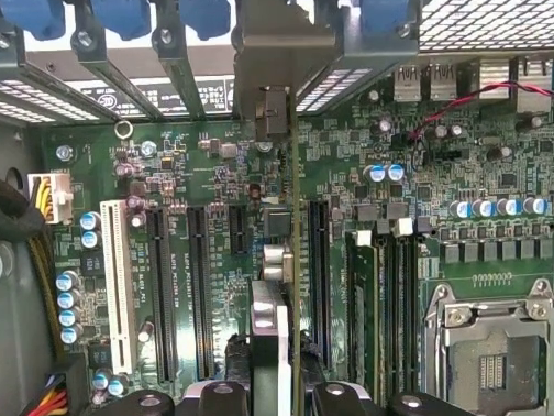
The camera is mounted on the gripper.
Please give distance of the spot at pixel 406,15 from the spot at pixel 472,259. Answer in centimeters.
Just about 16.1 centimeters.
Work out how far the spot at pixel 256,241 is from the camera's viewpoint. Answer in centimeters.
Maybe 22.3 centimeters.
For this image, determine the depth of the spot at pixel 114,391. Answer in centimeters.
Around 21.3 centimeters.
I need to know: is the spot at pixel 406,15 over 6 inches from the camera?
No
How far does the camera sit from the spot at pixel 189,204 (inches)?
Roughly 8.6 inches.
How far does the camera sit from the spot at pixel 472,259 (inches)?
Its depth is about 9.1 inches.
